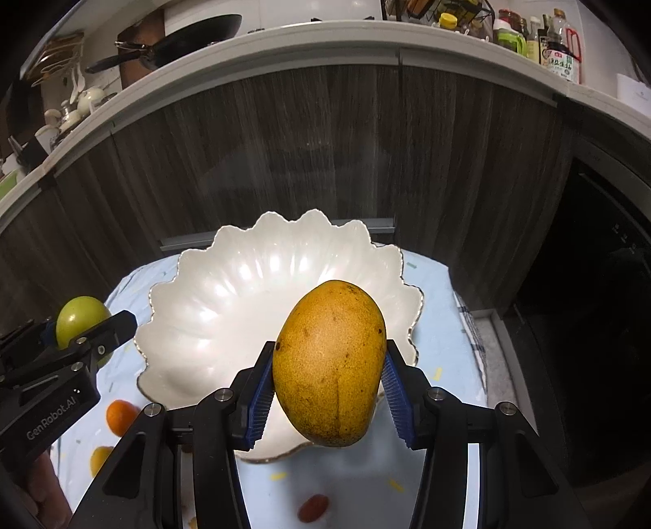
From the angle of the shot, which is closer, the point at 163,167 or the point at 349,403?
the point at 349,403

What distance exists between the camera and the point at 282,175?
435 mm

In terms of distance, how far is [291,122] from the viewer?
1.181ft

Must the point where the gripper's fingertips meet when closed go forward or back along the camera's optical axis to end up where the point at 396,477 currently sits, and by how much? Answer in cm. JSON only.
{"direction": "forward", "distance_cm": 2.3}

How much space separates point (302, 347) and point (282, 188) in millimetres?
420

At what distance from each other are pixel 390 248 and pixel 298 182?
27.2 centimetres

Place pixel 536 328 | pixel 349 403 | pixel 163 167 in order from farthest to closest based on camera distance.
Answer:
pixel 536 328
pixel 163 167
pixel 349 403

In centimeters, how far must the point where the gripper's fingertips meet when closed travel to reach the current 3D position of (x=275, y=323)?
15.8

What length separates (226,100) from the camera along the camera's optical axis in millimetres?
322

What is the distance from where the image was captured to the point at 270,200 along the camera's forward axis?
0.472 metres

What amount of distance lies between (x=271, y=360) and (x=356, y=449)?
0.456 ft

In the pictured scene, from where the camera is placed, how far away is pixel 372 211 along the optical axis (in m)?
0.486

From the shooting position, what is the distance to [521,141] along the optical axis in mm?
333

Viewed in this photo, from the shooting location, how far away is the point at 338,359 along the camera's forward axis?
90 mm

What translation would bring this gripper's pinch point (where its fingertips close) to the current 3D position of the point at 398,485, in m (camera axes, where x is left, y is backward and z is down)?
(-0.056, -0.018, 0.130)

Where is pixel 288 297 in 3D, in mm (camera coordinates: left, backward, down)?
(48, -299, 21)

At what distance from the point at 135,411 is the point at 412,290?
1.036 ft

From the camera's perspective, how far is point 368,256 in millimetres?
275

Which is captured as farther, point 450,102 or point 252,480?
point 450,102

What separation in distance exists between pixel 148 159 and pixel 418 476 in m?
0.656

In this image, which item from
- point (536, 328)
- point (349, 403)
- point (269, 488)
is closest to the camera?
point (349, 403)

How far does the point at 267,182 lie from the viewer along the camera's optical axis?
444 mm

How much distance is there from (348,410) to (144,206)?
0.627 m

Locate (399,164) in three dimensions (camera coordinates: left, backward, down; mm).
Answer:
(-129, -410, -211)

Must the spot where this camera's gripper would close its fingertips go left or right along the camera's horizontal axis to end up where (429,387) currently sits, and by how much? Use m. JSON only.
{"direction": "right", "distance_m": 0.034}

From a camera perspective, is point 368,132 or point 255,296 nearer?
point 255,296

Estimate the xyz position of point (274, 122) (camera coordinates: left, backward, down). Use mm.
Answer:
(93, -360, -268)
